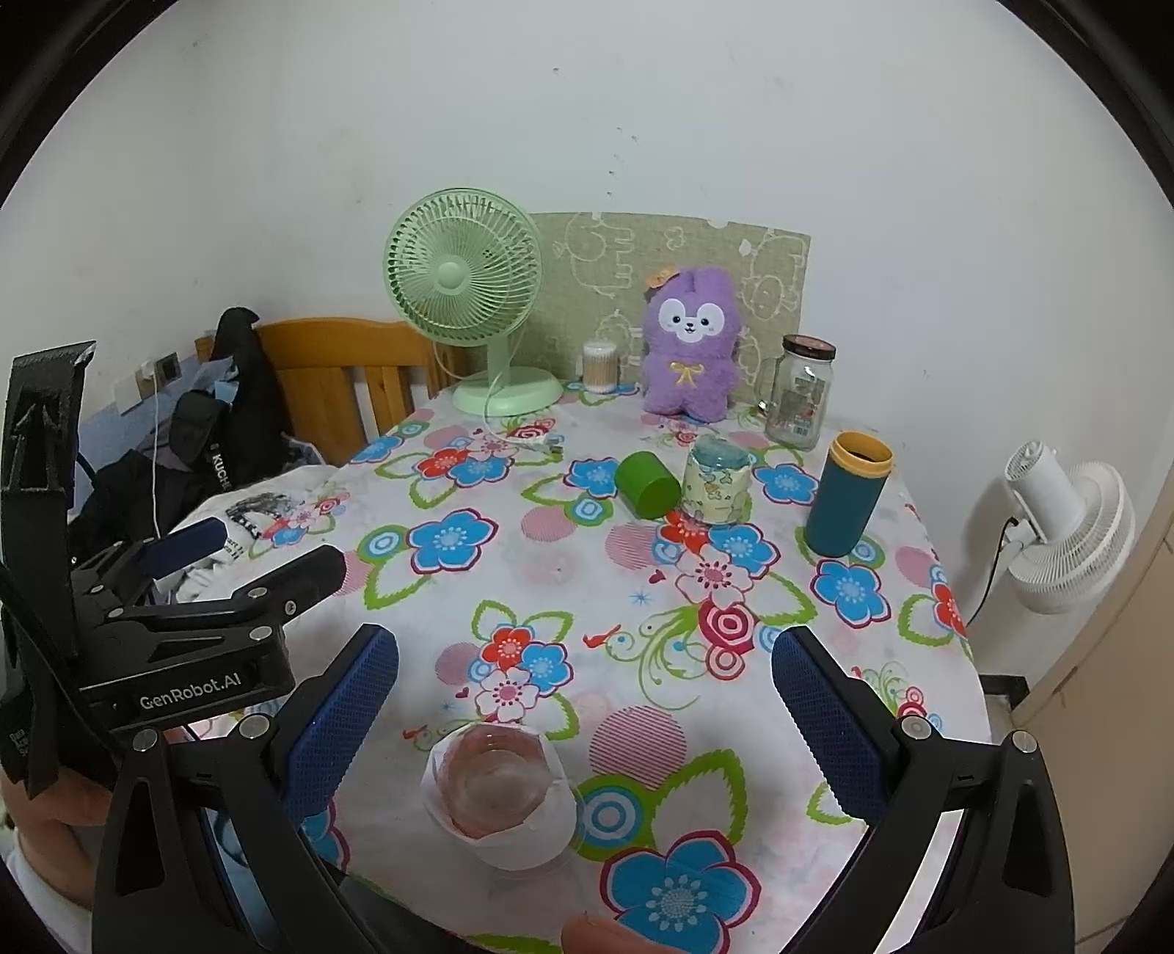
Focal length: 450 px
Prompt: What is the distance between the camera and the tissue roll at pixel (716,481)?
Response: Estimated at 39.0 centimetres.

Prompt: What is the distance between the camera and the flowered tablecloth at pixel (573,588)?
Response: Estimated at 35.9 centimetres.

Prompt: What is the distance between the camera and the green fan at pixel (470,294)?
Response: Estimated at 49.9 centimetres.

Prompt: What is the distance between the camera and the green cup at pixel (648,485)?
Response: Estimated at 40.5 centimetres.

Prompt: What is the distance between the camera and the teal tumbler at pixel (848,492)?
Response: Estimated at 33.8 centimetres.

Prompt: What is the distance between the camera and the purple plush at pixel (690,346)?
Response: Estimated at 57.0 centimetres.

